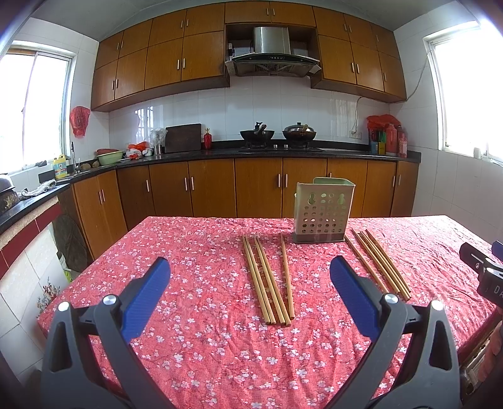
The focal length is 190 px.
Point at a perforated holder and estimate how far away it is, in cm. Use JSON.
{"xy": [322, 214], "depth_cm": 41.0}
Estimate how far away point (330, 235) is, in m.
0.427
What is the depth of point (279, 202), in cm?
160.0
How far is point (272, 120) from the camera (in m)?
1.907
